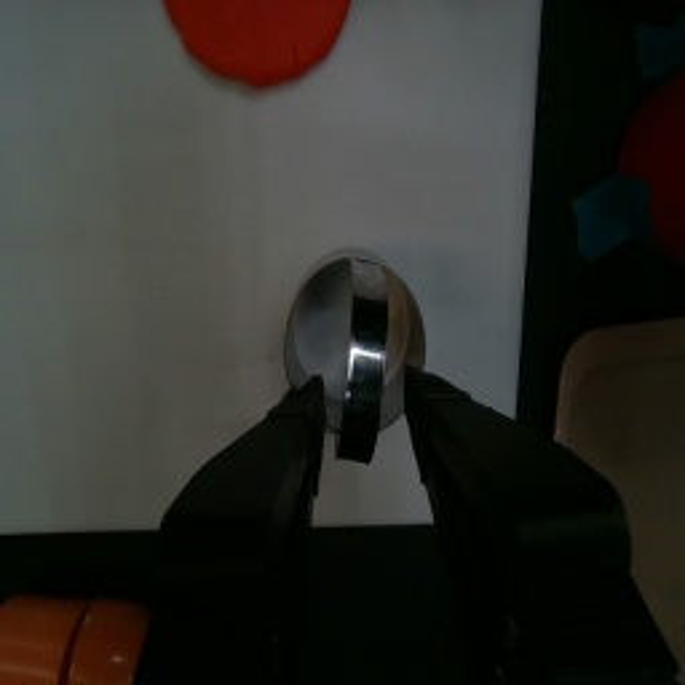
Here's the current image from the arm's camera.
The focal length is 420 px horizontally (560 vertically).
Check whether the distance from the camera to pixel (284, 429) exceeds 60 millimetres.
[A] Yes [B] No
A
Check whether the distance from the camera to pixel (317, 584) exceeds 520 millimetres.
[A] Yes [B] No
B
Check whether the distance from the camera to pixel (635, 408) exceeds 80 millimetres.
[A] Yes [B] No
A
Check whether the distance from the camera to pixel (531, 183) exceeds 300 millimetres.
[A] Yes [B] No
B
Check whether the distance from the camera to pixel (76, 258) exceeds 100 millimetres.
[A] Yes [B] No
A
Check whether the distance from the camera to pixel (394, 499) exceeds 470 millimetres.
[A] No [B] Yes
A
